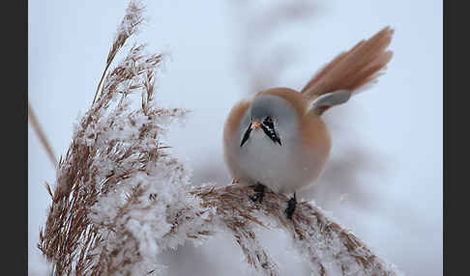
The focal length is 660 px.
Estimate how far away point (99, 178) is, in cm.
29.0
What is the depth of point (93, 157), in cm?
29.0
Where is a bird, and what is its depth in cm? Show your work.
Pixel: (298, 123)
Edges: (236, 180), (393, 30)
Size in pixels = √((393 - 236)² + (180 - 30)²) = 217 px
Real size ≈ 11.5 cm
Depth = focal length · real size / size in pixels = 660 · 11.5 / 217 = 35.0 cm
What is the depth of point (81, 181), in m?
0.295
